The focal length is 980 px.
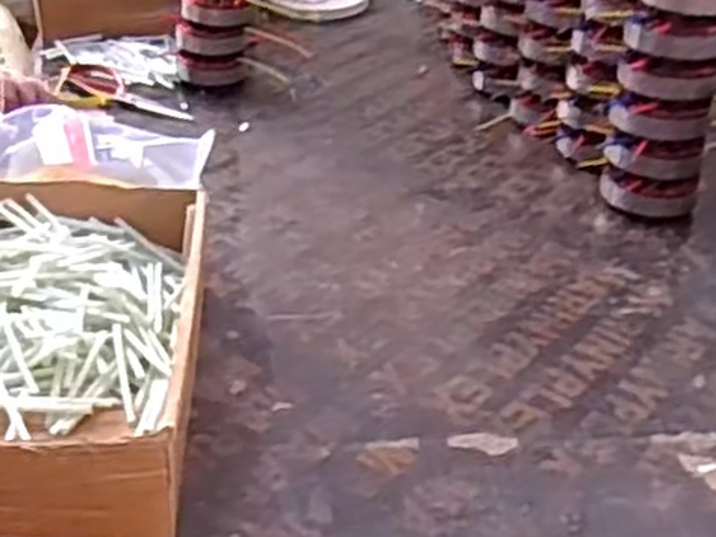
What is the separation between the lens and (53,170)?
89.3cm

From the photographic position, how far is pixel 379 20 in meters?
1.440

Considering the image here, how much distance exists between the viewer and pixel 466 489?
0.660 m

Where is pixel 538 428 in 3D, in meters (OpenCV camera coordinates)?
(0.123, 0.112, 0.720)

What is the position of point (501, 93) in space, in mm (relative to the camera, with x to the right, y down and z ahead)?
(163, -204, 1172)

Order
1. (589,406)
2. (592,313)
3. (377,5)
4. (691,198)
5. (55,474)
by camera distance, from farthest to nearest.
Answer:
(377,5) → (691,198) → (592,313) → (589,406) → (55,474)

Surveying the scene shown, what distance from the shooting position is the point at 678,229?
3.216 ft

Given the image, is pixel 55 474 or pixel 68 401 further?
pixel 68 401

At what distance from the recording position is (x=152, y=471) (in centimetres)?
54.8

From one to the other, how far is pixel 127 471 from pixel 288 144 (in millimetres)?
604

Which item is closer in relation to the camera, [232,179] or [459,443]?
[459,443]

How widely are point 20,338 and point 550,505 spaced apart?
37.8 centimetres

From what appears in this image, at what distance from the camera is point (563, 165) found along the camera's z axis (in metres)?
1.064

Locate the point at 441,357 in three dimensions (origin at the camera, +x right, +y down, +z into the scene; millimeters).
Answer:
(62, 69, 781)

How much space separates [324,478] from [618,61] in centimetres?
51.9

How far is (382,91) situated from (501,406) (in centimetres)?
58.0

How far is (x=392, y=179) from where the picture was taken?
1.028m

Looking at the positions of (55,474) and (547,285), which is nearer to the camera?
(55,474)

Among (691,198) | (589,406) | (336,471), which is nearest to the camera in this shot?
(336,471)

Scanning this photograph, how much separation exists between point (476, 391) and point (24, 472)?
347 millimetres

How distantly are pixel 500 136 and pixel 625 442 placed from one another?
1.650 ft

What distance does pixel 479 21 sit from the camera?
120.2cm

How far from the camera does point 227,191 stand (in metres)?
0.983
